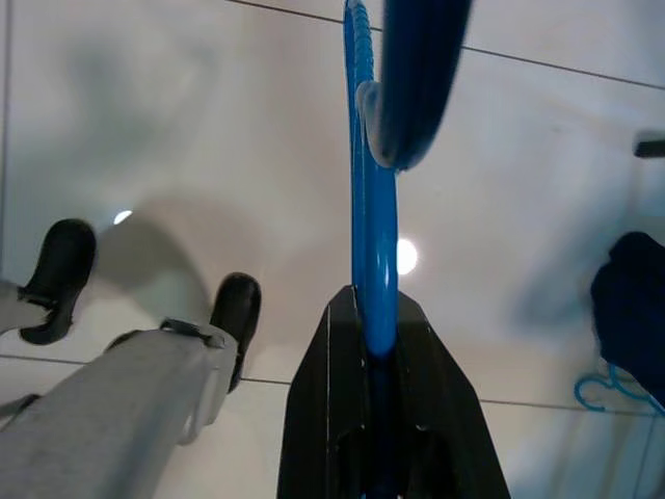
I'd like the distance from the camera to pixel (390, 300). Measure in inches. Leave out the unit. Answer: 2.9
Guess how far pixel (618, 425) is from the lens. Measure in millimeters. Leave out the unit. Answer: 769
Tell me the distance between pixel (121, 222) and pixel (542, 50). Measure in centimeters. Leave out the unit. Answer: 71.5
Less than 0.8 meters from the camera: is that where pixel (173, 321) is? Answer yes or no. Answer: yes
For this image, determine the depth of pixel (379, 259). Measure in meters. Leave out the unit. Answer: 0.075
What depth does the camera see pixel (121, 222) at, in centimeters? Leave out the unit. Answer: 63.6
